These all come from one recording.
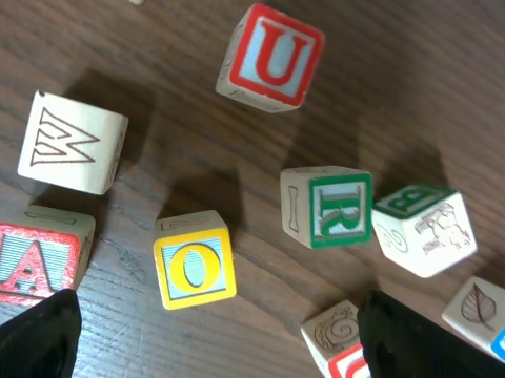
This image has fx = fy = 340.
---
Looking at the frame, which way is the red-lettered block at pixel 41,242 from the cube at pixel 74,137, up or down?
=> down
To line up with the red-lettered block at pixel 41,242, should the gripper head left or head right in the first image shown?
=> left
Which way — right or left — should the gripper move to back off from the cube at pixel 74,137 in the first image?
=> right
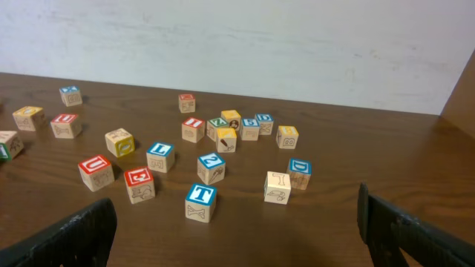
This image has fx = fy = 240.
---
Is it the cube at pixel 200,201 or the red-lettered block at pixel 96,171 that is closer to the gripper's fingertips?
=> the cube
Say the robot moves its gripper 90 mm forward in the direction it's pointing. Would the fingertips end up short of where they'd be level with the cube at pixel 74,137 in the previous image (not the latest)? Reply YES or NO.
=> NO
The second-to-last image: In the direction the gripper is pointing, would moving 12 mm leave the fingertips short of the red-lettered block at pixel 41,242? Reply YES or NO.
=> YES
